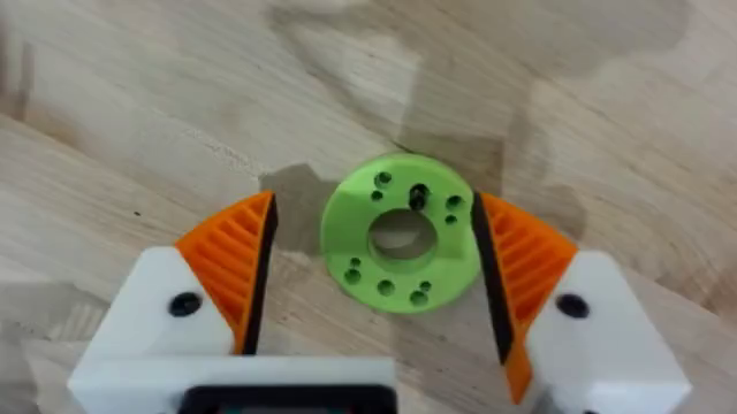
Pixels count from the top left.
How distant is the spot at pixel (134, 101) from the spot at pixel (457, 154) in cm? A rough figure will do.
18 cm
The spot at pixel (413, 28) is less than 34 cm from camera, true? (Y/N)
Y
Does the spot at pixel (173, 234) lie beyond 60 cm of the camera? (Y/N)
N
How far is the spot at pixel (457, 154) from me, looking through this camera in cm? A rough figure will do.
23 cm
